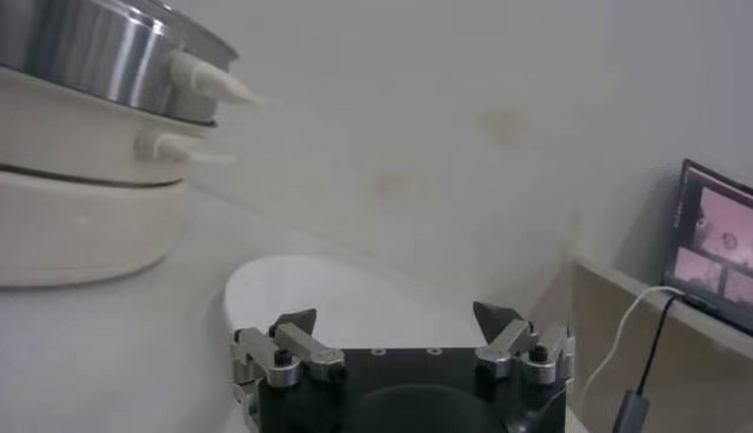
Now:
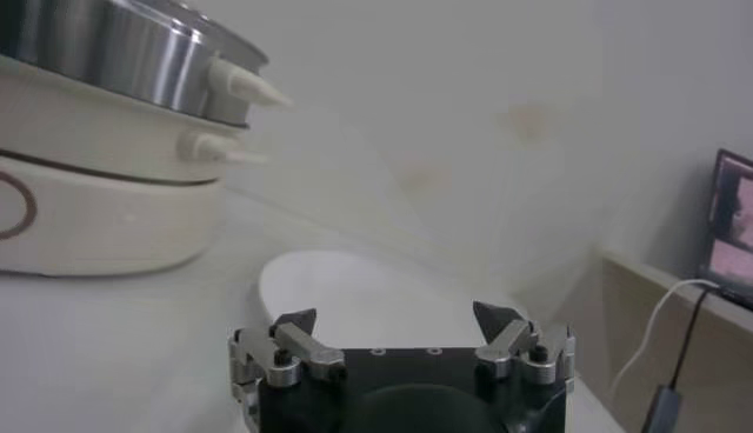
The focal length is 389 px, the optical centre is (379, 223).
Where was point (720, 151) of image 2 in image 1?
[685, 161]
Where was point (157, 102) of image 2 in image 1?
[112, 99]
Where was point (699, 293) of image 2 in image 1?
[666, 300]
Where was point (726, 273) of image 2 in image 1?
[689, 280]
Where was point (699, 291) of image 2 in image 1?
[666, 297]
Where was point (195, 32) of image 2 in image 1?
[157, 22]
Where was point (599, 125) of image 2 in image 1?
[572, 133]
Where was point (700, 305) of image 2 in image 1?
[667, 311]
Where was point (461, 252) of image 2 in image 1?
[436, 256]
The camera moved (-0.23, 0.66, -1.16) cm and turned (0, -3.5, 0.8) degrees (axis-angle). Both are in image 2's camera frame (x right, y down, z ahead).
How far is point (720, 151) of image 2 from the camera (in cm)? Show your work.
In image 1: (685, 161)
Lens distortion: small
Without the rotation = (685, 161) rotated by (0, 3.5, -0.8) degrees = (724, 153)
Parallax in x = 724 − 720 = 4 px, too small to triangulate
Depth by eye ≈ 74.5 cm
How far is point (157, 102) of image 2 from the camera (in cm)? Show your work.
In image 1: (112, 99)
Lens distortion: small
Without the rotation = (112, 99) rotated by (0, 3.5, -0.8) degrees = (144, 107)
Parallax in x = 144 − 157 = -13 px
Pixels from centre = 144 − 379 = -235 px
Depth = (focal length × move right − pixels from centre × move ahead) ÷ parallax = (389 × (-0.23) − (-235) × (-1.16)) ÷ (-13) = (-89.47 − 272.6) ÷ (-13) = -362.07 ÷ (-13) = 27.9 cm
